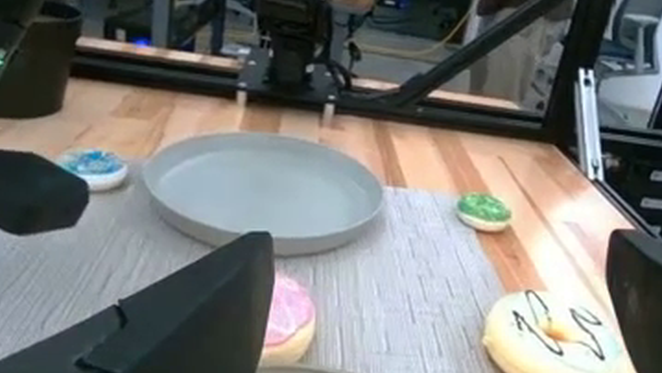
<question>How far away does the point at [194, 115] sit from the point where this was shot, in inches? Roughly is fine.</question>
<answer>approx. 27 inches</answer>
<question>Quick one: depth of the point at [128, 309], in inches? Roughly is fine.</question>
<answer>approx. 3 inches</answer>
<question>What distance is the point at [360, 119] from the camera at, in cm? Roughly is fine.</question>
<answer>approx. 76 centimeters</answer>
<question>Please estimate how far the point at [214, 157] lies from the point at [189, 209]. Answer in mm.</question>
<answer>approx. 93 millimeters</answer>
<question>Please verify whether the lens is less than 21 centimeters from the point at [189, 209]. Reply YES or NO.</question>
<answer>NO</answer>
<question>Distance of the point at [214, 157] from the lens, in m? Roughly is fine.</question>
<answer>approx. 0.56 meters</answer>
